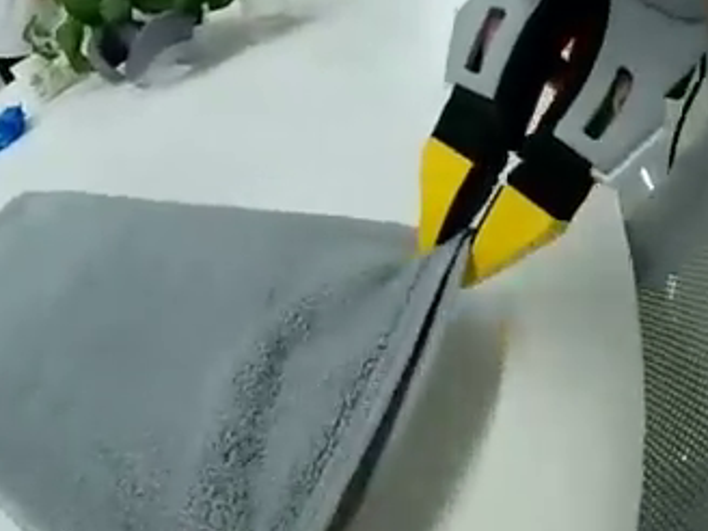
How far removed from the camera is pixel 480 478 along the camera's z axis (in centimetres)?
14.4

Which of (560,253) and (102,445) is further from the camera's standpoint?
(560,253)

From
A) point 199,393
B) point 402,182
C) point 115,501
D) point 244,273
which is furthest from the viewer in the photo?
point 402,182

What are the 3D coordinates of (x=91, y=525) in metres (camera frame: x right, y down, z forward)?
(-0.088, 0.084, 0.116)

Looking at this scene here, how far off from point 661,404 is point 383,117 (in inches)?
11.04

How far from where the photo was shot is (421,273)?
170mm

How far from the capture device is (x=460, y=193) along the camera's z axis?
164 millimetres

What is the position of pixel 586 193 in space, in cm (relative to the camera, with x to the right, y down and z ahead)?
(7.5, -2.7, 13.5)

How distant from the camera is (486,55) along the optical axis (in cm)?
14.6

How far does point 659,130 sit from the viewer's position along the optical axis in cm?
11.4

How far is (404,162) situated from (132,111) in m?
0.32

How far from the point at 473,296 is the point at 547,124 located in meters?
0.10

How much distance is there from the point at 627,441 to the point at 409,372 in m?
0.10

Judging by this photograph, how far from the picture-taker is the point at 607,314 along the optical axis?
0.20 meters

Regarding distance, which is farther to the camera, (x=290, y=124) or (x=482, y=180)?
(x=290, y=124)

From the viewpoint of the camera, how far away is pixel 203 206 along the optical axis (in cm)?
24.8

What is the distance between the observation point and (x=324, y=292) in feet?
0.59

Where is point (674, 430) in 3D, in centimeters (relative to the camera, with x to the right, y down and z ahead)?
(13.5, 5.8, 14.6)

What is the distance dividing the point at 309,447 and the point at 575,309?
0.14 meters

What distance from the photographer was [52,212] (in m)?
0.27

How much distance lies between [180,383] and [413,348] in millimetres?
85

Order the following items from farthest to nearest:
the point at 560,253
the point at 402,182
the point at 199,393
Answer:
the point at 402,182 → the point at 560,253 → the point at 199,393

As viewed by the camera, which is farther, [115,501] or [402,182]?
[402,182]
